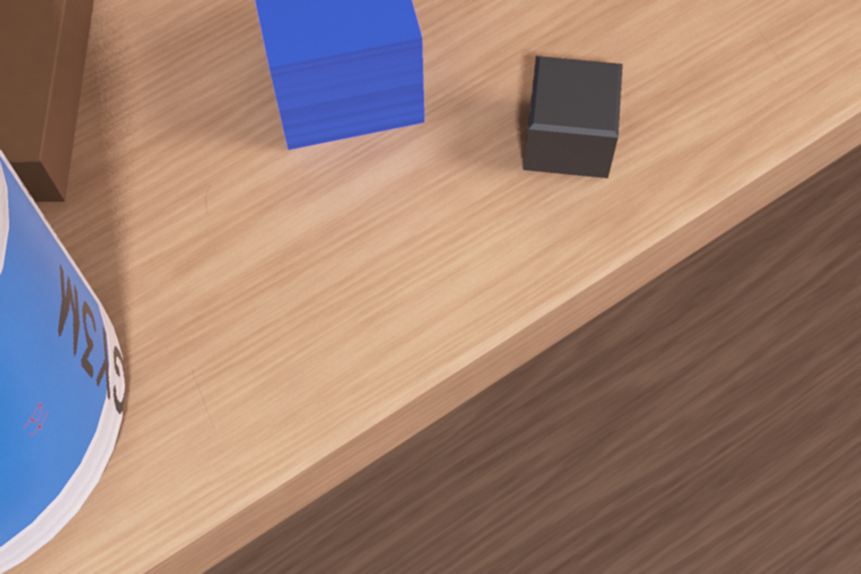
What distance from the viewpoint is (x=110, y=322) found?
27.0 centimetres

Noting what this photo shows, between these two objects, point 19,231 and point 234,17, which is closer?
point 19,231

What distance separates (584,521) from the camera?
1167 millimetres

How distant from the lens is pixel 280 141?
299mm

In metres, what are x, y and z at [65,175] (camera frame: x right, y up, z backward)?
(-0.091, 0.028, -0.293)

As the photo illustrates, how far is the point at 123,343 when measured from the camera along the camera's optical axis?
27.6cm

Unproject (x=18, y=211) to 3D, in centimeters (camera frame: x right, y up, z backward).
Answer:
(-7.1, 1.3, -20.2)

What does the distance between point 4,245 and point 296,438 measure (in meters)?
0.09

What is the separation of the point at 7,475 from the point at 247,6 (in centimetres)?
15.2

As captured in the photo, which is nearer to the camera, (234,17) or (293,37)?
(293,37)

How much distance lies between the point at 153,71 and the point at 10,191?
0.383 ft

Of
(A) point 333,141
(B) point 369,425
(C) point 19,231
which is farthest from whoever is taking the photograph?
(A) point 333,141

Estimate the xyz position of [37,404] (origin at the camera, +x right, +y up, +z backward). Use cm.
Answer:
(-7.2, -2.2, -21.6)

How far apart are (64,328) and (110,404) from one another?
0.117 ft

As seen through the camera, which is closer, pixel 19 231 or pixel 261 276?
pixel 19 231

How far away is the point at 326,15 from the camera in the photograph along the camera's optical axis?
0.891ft

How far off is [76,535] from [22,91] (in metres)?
0.11

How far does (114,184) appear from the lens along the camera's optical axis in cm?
29.4

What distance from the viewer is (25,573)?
0.833ft

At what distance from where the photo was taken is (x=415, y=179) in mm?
294

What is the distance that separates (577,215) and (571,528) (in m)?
0.92

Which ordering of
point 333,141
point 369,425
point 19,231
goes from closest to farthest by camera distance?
1. point 19,231
2. point 369,425
3. point 333,141

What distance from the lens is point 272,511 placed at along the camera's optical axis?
27.6 cm
